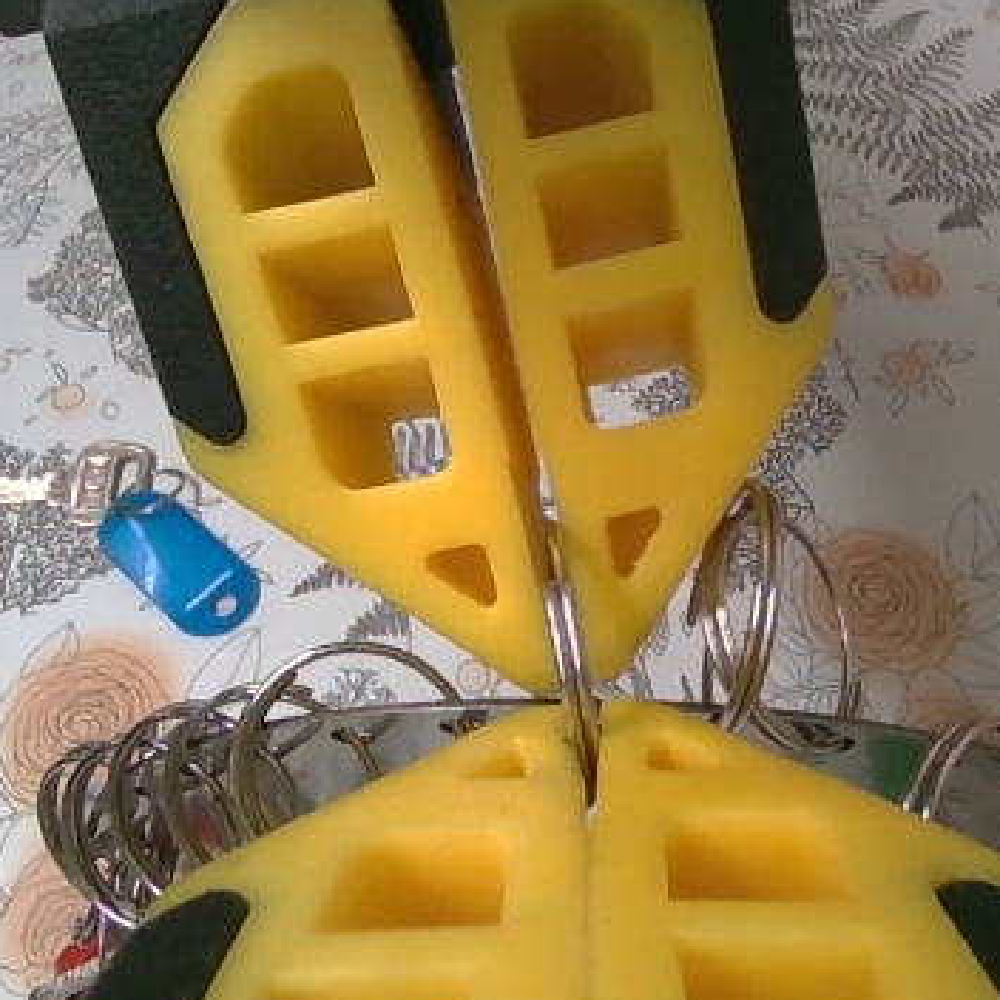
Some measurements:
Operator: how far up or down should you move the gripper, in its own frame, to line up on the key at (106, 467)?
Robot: 8.7 centimetres down
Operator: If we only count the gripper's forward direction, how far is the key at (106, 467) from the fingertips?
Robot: 18.8 centimetres
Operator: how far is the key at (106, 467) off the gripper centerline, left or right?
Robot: 12.6 centimetres to the left
